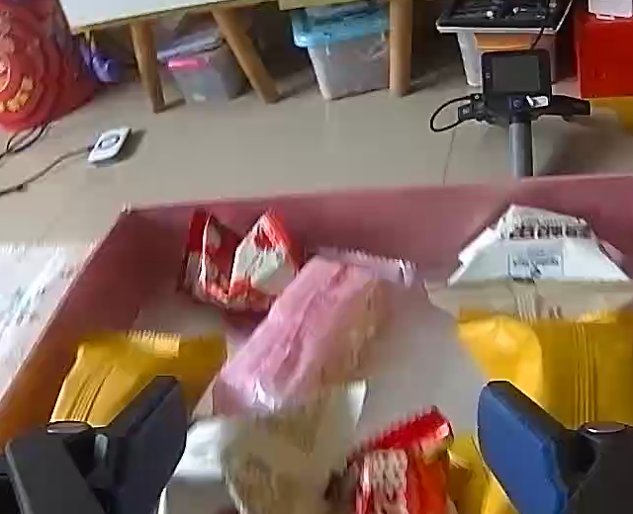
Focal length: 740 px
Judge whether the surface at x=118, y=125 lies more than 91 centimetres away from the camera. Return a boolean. true
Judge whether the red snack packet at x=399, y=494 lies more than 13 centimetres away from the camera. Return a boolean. true
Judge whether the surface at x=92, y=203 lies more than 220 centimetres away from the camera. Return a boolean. false
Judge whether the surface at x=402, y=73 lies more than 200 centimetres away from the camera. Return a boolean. false
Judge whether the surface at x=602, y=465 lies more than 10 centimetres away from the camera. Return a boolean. false
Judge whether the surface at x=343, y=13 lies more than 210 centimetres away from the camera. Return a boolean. false
